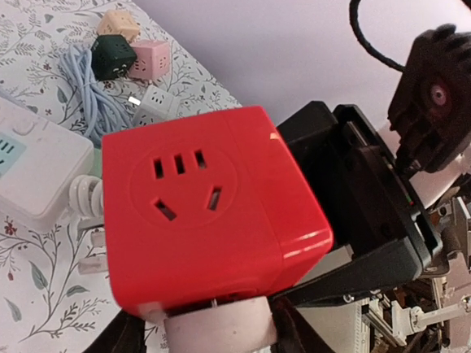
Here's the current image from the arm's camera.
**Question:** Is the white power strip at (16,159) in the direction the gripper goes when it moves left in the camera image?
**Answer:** yes

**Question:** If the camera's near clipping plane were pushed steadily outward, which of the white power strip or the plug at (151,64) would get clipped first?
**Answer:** the white power strip

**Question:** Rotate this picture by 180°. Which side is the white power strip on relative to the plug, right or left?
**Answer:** right

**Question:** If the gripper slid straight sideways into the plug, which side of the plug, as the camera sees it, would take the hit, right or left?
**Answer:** right

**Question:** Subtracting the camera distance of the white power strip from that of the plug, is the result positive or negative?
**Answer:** positive

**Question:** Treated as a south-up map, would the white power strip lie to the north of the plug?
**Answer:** yes

